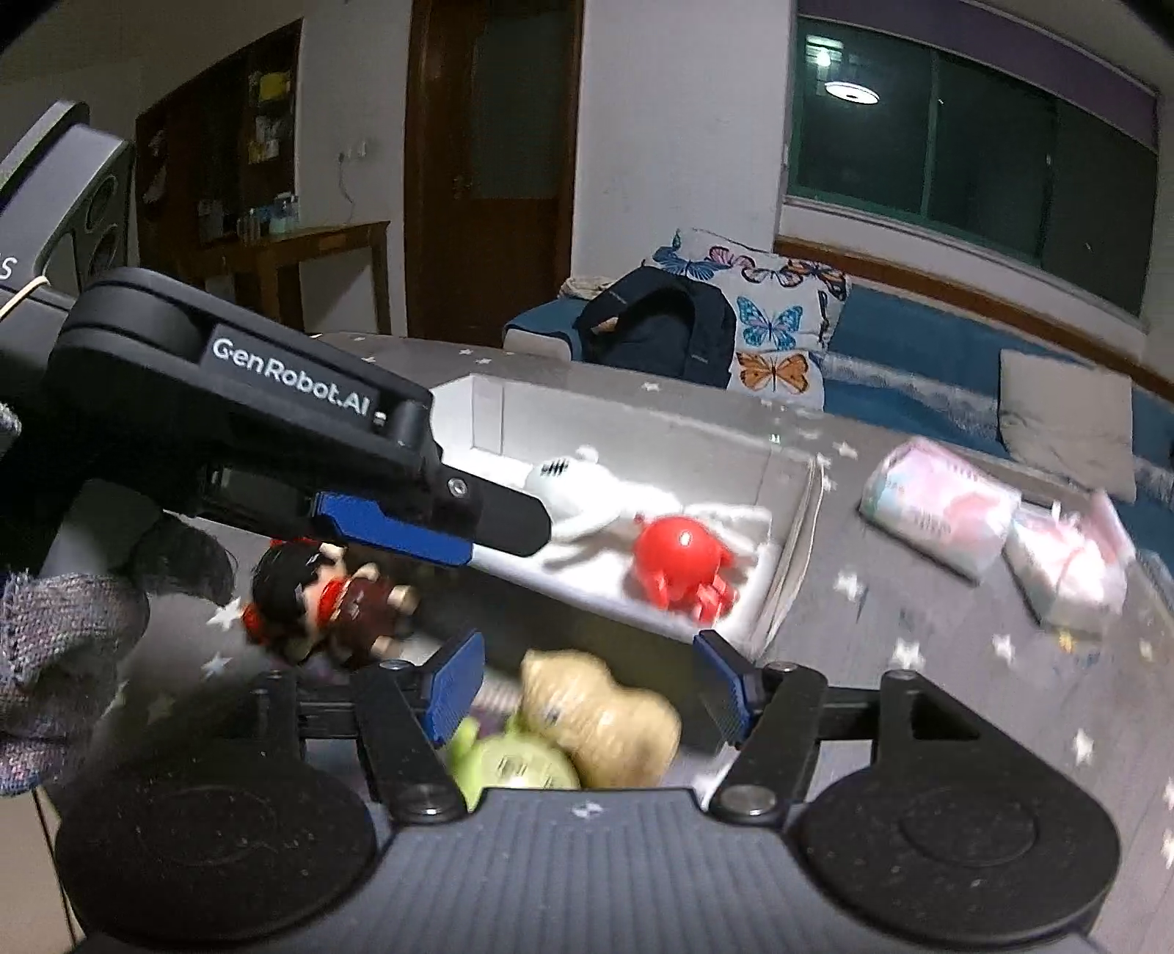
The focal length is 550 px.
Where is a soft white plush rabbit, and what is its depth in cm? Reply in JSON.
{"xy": [585, 498], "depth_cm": 33.0}
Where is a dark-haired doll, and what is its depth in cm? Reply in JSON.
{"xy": [307, 607], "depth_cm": 24.2}
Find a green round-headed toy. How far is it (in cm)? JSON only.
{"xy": [511, 759], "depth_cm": 17.4}
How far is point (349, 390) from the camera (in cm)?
10.0
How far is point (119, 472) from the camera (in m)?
0.10
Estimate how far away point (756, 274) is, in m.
1.55
